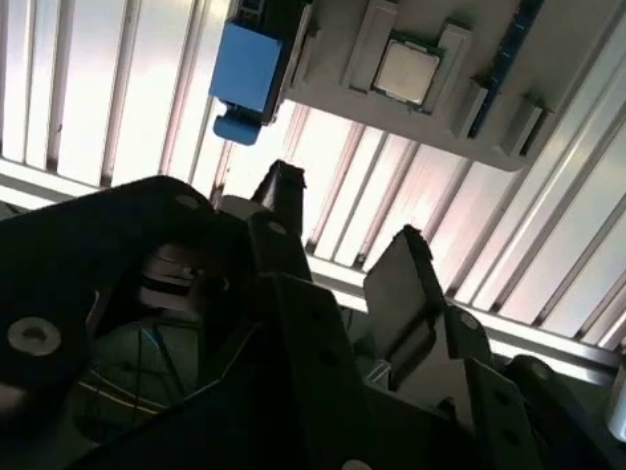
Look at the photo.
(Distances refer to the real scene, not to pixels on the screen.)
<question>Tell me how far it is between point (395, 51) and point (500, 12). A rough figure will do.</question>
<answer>About 7 cm, straight-line.</answer>
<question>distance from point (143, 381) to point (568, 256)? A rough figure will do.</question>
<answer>Estimated: 142 cm.</answer>
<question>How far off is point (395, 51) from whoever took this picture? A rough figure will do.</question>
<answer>I'd estimate 32 cm.</answer>
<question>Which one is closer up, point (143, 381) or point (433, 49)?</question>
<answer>Point (433, 49) is the nearer one.</answer>
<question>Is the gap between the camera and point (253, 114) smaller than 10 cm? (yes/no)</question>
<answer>No</answer>
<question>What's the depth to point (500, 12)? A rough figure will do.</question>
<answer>I'd say 32 cm.</answer>
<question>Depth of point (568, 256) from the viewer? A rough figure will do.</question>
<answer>Around 40 cm.</answer>
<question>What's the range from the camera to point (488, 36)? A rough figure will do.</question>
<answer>Looks like 32 cm.</answer>
